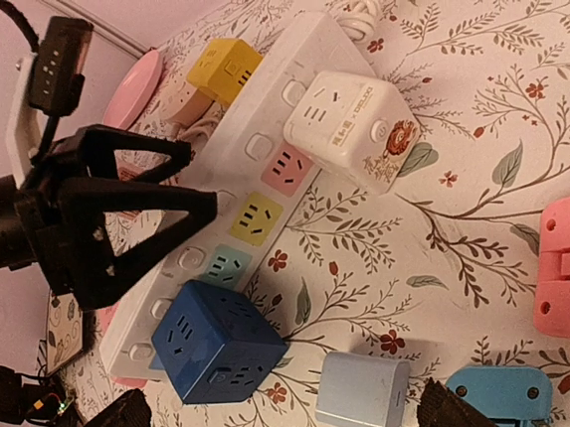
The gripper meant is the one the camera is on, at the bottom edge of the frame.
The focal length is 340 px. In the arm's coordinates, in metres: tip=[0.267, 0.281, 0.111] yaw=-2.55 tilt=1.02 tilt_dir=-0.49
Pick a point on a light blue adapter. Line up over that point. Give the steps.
Light blue adapter: at (363, 393)
Where the gripper would land: (380, 391)
Offset right in the image ≈ -0.010 m
Offset up in the image ≈ -0.001 m
Image right, in the arm's axes = (cos(yaw), sin(yaw)) = (cos(-2.55), sin(-2.55)) = (-0.830, -0.558)
Image up, in the arm's axes = (-sin(yaw), cos(yaw)) = (0.558, -0.830)
Move = offset right × image right + offset up × image up = -0.010 × (-0.830, -0.558) + (-0.001) × (0.558, -0.830) = (0.008, 0.006) m
Goal = tip + move = (0.267, 0.281) + (0.008, 0.006) = (0.275, 0.287) m
Length of the move = √(0.008² + 0.006²) = 0.010 m
Already lined up (within 0.02 m)? 0.010 < 0.02, so yes
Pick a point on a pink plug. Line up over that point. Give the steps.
Pink plug: at (567, 263)
Where the gripper would land: (380, 391)
Offset right in the image ≈ 0.098 m
Offset up in the image ≈ 0.042 m
Image right, in the arm's axes = (cos(yaw), sin(yaw)) = (cos(-2.55), sin(-2.55)) = (-0.830, -0.558)
Image up, in the arm's axes = (-sin(yaw), cos(yaw)) = (0.558, -0.830)
Move = offset right × image right + offset up × image up = 0.098 × (-0.830, -0.558) + 0.042 × (0.558, -0.830) = (-0.058, -0.090) m
Goal = tip + move = (0.267, 0.281) + (-0.058, -0.090) = (0.209, 0.191) m
Length of the move = √((-0.058)² + (-0.090)²) = 0.107 m
Already lined up (within 0.02 m)? 0.107 ≥ 0.02, so no
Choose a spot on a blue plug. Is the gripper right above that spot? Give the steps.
Blue plug: at (502, 397)
Where the gripper would land: (380, 391)
Offset right in the image ≈ 0.058 m
Offset up in the image ≈ -0.011 m
Image right, in the arm's axes = (cos(yaw), sin(yaw)) = (cos(-2.55), sin(-2.55)) = (-0.830, -0.558)
Image up, in the arm's axes = (-sin(yaw), cos(yaw)) = (0.558, -0.830)
Move = offset right × image right + offset up × image up = 0.058 × (-0.830, -0.558) + (-0.011) × (0.558, -0.830) = (-0.054, -0.023) m
Goal = tip + move = (0.267, 0.281) + (-0.054, -0.023) = (0.213, 0.258) m
Length of the move = √((-0.054)² + (-0.023)²) = 0.059 m
Lined up (within 0.02 m)? 0.059 ≥ 0.02, so no
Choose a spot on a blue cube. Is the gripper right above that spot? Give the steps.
Blue cube: at (217, 341)
Where the gripper would land: (380, 391)
Offset right in the image ≈ -0.079 m
Offset up in the image ≈ 0.031 m
Image right, in the arm's axes = (cos(yaw), sin(yaw)) = (cos(-2.55), sin(-2.55)) = (-0.830, -0.558)
Image up, in the arm's axes = (-sin(yaw), cos(yaw)) = (0.558, -0.830)
Move = offset right × image right + offset up × image up = -0.079 × (-0.830, -0.558) + 0.031 × (0.558, -0.830) = (0.083, 0.018) m
Goal = tip + move = (0.267, 0.281) + (0.083, 0.018) = (0.350, 0.299) m
Length of the move = √(0.083² + 0.018²) = 0.085 m
Lined up (within 0.02 m)? 0.085 ≥ 0.02, so no
